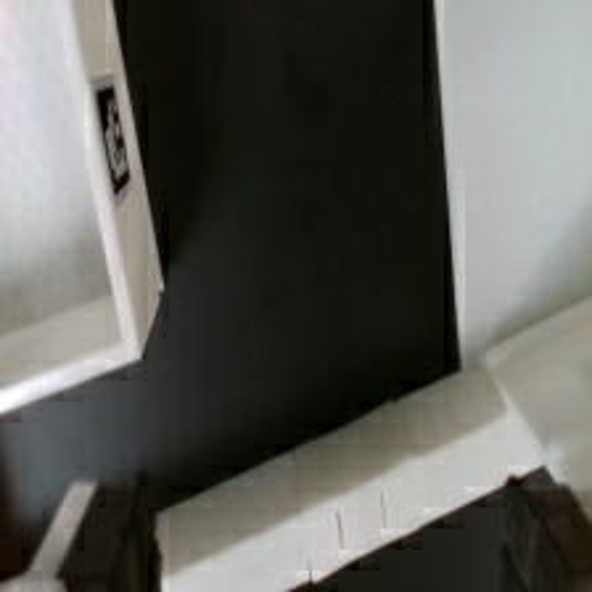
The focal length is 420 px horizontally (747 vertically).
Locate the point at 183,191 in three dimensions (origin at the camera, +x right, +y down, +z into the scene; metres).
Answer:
(-0.050, -0.024, 0.180)

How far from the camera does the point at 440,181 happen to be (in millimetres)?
192

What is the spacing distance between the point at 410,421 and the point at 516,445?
0.153 ft

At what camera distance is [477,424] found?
0.189m

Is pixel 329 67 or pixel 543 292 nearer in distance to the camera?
pixel 329 67

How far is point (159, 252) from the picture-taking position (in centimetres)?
18.3

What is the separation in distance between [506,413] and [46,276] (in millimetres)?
204

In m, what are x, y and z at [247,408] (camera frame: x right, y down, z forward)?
(-0.026, 0.032, 0.202)

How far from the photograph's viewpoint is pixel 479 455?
188mm

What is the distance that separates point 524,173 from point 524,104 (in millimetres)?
18

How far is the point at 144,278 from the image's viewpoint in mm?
163

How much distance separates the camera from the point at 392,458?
188 millimetres

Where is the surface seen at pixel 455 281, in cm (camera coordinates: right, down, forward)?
(7.5, -0.3, 20.2)

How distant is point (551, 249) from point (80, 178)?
21.6 cm

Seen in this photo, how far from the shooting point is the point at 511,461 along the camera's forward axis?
0.191 m

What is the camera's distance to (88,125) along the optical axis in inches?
5.26

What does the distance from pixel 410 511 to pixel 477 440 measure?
34mm

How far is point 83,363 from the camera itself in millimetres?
145

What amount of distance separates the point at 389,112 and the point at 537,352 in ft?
0.315
